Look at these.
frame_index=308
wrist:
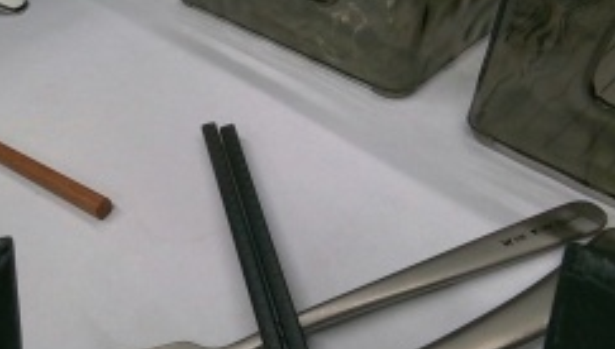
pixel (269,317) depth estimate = 0.154 meters
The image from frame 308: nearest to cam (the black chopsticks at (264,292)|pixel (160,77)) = the black chopsticks at (264,292)
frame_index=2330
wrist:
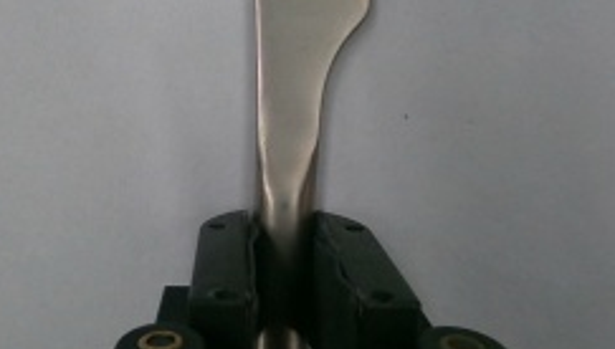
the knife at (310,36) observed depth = 0.086 meters
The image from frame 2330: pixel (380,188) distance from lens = 0.107 meters
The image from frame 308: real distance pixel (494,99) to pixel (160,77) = 0.143 meters
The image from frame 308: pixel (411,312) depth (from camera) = 0.163 meters
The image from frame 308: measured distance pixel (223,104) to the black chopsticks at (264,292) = 0.103 meters
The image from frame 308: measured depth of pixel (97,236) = 0.183 meters
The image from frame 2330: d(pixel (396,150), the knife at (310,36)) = 0.032 meters
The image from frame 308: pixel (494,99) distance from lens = 0.204 meters
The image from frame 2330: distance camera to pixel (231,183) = 0.097 meters
